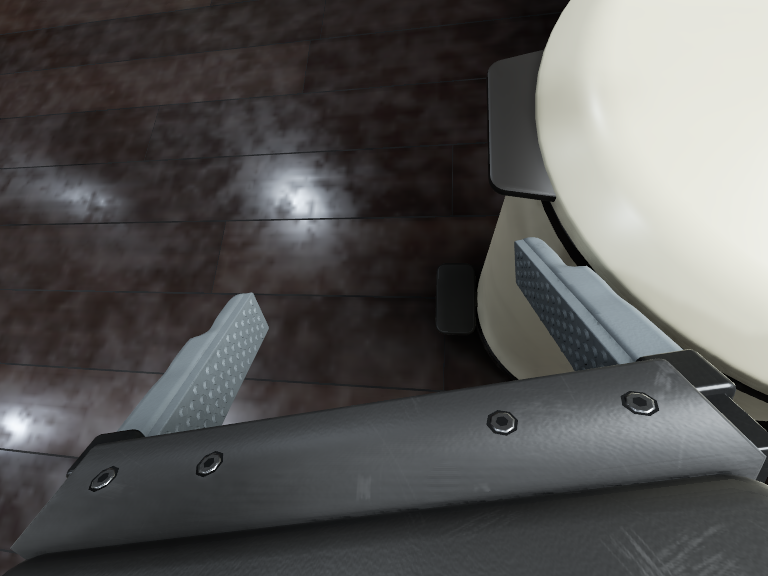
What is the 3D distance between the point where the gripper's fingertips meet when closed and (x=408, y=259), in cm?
37.7

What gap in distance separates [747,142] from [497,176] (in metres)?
0.077

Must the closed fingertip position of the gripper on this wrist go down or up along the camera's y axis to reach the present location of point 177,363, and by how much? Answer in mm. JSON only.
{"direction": "down", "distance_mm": 25}

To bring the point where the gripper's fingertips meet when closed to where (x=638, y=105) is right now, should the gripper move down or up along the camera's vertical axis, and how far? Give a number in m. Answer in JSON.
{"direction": "up", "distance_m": 0.065}

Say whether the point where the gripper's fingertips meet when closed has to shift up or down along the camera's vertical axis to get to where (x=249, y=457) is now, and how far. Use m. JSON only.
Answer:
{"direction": "down", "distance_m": 0.030}

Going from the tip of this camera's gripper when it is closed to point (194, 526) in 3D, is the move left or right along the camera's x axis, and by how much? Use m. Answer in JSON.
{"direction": "left", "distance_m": 0.028}

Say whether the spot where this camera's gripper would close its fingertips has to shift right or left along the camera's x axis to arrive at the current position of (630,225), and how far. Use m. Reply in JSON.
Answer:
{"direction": "right", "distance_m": 0.087}

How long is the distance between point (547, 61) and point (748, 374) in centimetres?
14.4

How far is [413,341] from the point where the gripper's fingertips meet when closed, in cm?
34.9

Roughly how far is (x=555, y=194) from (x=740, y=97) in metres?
0.060

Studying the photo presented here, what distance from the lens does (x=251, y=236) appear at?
0.581m

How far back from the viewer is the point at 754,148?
11.2 cm

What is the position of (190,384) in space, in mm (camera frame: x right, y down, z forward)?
(-58, 29, 106)

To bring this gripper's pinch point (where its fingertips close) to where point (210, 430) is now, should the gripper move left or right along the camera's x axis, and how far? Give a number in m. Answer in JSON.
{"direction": "left", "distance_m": 0.033}

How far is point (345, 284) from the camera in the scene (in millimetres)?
531

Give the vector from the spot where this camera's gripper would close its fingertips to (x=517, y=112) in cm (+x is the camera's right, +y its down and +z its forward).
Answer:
(6.0, -7.8, 0.5)

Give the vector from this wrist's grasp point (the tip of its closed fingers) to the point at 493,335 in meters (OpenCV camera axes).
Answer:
(0.122, 0.053, 0.242)

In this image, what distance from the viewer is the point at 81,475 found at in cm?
6.6

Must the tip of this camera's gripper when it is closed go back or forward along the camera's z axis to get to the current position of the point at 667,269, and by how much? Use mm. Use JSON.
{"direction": "back", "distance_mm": 33}

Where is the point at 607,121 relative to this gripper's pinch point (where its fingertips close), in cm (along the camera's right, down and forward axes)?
(8.3, -6.1, -2.1)
